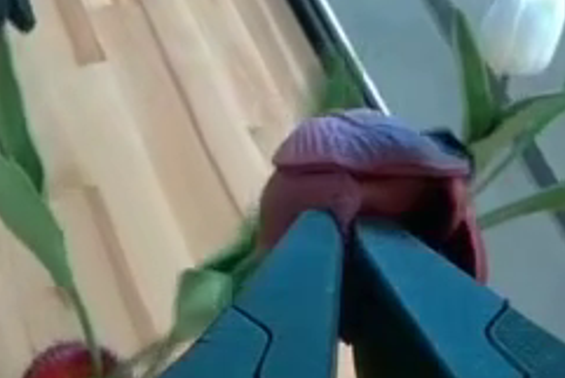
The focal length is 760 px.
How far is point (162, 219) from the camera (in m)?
0.54
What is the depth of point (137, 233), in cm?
53.0
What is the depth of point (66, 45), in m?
0.58
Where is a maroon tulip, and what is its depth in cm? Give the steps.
Position in the image: (364, 170)
Opposite edges: (274, 173), (467, 201)
Span in the image = √((467 − 274)² + (201 − 173)²) = 195 px
Physical span ≈ 2.9 cm
Distance from the camera = focal length × physical span / span in the image = 760 × 2.9 / 195 = 11.3 cm
